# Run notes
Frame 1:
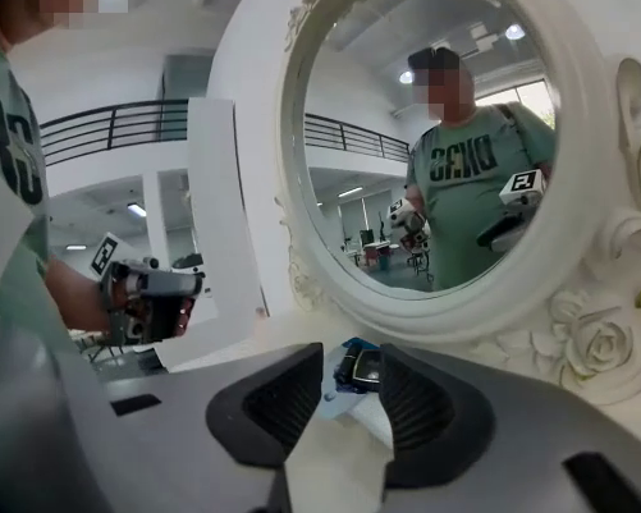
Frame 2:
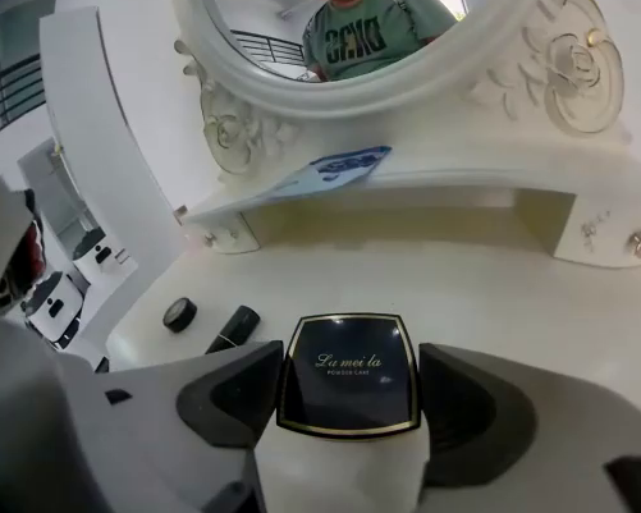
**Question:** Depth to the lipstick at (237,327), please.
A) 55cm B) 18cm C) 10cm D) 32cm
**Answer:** B

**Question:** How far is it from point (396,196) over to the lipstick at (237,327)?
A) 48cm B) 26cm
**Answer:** B

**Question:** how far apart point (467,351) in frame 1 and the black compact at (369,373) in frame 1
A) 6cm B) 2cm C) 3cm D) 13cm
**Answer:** D

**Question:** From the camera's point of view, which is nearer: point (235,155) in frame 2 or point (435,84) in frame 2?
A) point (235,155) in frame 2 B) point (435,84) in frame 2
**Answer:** B

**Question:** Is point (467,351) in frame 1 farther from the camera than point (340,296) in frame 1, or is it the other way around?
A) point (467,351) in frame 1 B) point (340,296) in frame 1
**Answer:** B

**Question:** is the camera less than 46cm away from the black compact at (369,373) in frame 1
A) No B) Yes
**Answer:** B

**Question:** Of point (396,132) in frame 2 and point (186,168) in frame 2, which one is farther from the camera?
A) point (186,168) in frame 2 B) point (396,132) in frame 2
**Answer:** A

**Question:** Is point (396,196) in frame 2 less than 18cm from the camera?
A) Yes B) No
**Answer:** B

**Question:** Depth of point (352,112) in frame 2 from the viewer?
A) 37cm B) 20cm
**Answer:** B

